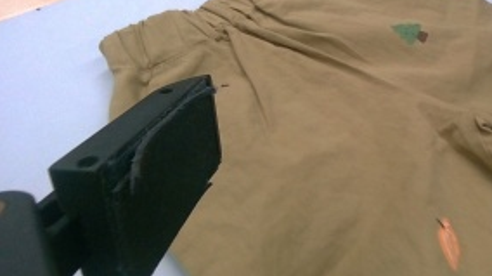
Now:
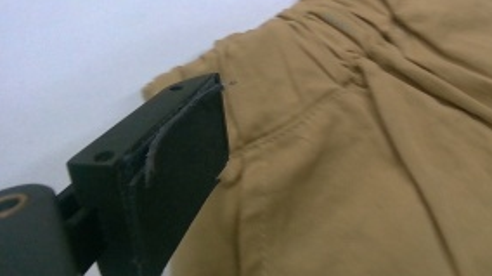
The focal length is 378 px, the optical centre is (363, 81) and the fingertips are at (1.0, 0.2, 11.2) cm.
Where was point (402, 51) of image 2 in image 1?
[258, 23]
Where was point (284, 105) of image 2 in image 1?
[175, 46]
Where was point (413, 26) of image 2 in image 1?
[266, 10]
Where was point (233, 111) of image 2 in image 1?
[145, 49]
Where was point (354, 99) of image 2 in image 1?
[220, 45]
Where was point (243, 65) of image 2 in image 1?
[152, 28]
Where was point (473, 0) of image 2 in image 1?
out of view
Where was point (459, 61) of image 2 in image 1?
[293, 25]
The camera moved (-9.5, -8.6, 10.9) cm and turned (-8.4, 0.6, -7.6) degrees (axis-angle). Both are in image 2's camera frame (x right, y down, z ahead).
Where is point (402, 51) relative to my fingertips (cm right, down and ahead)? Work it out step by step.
Match in image 1: (258, 23)
Lens distortion: small
Without the rotation = (258, 23) rotated by (8.4, -0.6, 7.6) degrees = (262, -50)
Parallax in x = 262 - 402 = -140 px
Pixels from centre = 262 - 363 = -101 px
Depth = (focal length · move right - pixels from centre · move ahead) / parallax = (378 · (-9.5) - (-101) · 10.9) / (-140) = (-3591 - (-1100.9)) / (-140) = -2490.1 / (-140) = 17.8 cm
Right of the camera = (x - centre x) · depth / focal length = (402 - 363) · 17.8 / 378 = 1.8 cm
Down from the camera = (y - centre y) · depth / focal length = (51 - 81) · 17.8 / 378 = -1.4 cm
Offset = (right, down, depth) - fingertips = (1.8, -1.4, 17.8) - (1.0, 0.2, 11.2) = (0.8, -1.6, 6.6) cm
Would closing now pinch that exact spot? no
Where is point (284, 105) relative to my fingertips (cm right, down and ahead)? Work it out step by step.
Match in image 1: (175, 46)
Lens distortion: small
Without the rotation = (175, 46) rotated by (8.4, -0.6, 7.6) degrees = (175, -37)
Parallax in y = -37 - 105 = -142 px
Pixels from centre = -37 - 81 = -118 px
Depth = (focal length · move down - pixels from centre · move ahead) / parallax = (378 · (-8.6) - (-118) · 10.9) / (-142) = (-3250.8 - (-1286.2)) / (-142) = -1964.6 / (-142) = 13.8 cm
Right of the camera = (x - centre x) · depth / focal length = (284 - 363) · 13.8 / 378 = -2.9 cm
Down from the camera = (y - centre y) · depth / focal length = (105 - 81) · 13.8 / 378 = 0.9 cm
Offset = (right, down, depth) - fingertips = (-2.9, 0.9, 13.8) - (1.0, 0.2, 11.2) = (-3.9, 0.7, 2.6) cm
Would closing now pinch that exact spot? no
